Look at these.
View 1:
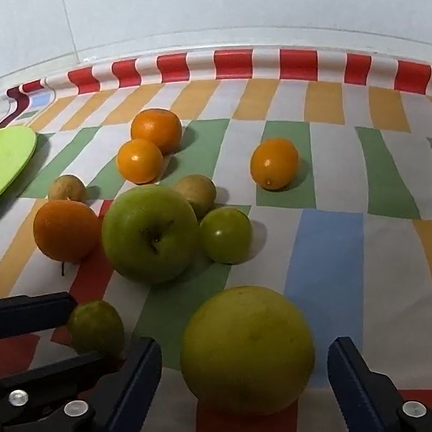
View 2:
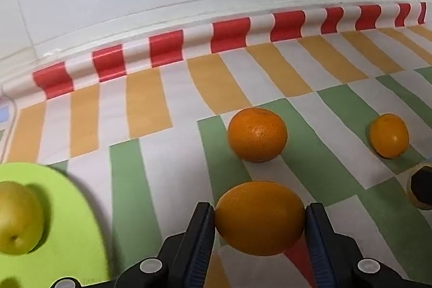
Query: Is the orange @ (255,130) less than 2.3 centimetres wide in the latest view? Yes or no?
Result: No.
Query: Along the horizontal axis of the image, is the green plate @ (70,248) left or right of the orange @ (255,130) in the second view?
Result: left
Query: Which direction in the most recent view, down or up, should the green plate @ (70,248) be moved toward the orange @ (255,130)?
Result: up
